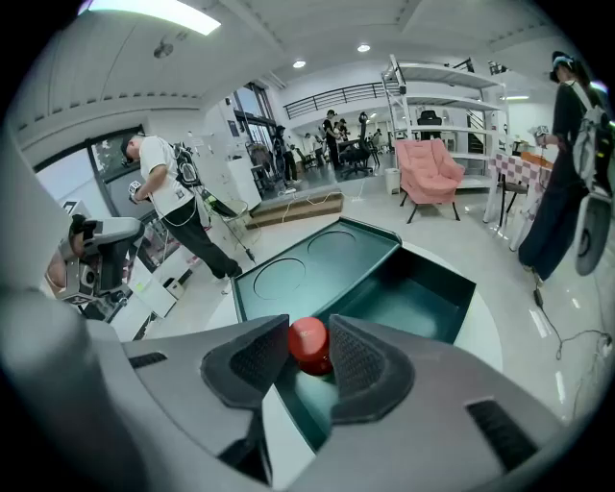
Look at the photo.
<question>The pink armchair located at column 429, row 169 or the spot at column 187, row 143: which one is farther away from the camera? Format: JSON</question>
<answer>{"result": "spot at column 187, row 143"}</answer>
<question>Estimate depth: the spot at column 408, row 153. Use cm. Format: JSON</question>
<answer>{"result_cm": 138.9}</answer>
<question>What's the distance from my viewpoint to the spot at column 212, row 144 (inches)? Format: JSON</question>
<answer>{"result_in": 77.4}</answer>
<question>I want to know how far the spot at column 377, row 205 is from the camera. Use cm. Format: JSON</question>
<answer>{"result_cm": 201.9}</answer>
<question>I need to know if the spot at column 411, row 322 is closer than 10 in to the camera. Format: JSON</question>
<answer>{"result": true}</answer>
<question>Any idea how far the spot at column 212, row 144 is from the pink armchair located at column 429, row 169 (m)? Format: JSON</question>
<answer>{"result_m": 3.289}</answer>
